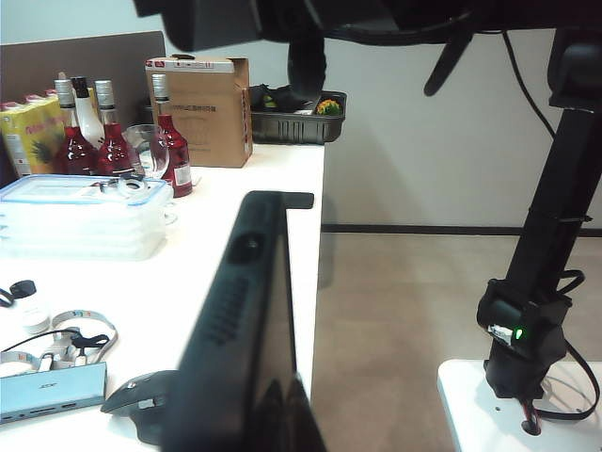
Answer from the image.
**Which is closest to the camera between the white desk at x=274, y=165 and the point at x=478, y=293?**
That would be the white desk at x=274, y=165.

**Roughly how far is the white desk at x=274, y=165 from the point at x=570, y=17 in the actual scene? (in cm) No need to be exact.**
I get 105 centimetres.

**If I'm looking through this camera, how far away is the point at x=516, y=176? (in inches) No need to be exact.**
88 inches, roughly.

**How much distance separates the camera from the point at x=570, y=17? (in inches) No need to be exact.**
About 12 inches.

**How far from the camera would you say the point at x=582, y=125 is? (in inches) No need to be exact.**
It's 15 inches away.

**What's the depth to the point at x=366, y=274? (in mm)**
2102 millimetres from the camera.

